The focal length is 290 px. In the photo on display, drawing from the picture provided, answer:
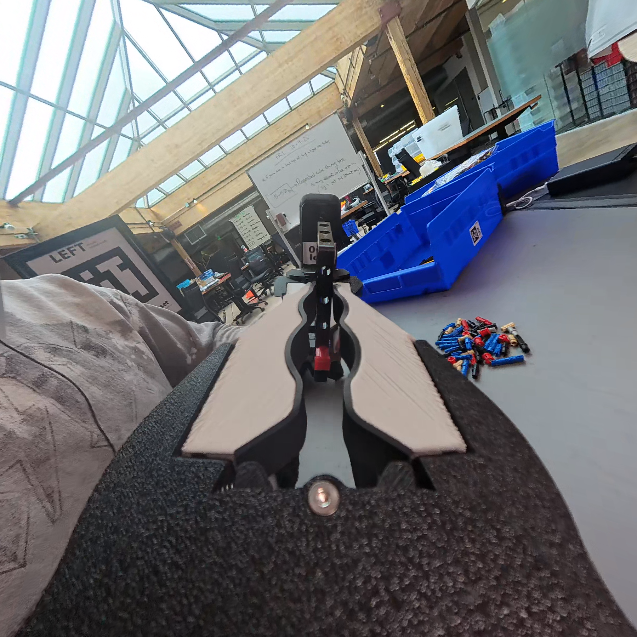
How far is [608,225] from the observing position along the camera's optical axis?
0.330 metres

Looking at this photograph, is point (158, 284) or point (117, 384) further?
point (158, 284)

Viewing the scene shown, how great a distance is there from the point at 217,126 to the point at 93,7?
204.6cm

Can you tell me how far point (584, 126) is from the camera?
3.993 meters

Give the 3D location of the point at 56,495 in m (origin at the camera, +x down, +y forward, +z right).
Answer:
(0.123, 0.208, -0.183)

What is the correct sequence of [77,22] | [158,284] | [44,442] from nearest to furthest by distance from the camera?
[44,442] → [158,284] → [77,22]

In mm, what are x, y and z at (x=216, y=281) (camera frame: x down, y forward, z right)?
(-590, 4450, -1574)

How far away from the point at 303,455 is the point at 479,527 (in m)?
0.257

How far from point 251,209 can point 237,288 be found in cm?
268.7

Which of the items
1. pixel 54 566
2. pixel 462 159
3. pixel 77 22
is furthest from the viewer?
pixel 77 22

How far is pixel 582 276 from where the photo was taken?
0.916 feet

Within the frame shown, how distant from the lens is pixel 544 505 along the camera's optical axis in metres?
0.054

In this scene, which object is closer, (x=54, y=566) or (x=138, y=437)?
(x=138, y=437)

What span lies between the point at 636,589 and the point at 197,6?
7268 mm

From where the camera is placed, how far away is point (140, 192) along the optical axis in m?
4.999

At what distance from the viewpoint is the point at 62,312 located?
0.323 metres

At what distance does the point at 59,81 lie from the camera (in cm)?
445.5

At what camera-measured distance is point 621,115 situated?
3.454 meters

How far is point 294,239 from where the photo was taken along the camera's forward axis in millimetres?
3168

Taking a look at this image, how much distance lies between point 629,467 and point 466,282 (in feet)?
0.970

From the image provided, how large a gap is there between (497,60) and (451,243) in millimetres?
6724

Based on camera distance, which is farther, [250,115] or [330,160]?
[250,115]

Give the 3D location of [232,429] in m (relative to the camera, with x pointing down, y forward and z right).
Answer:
(0.026, 0.069, -0.020)
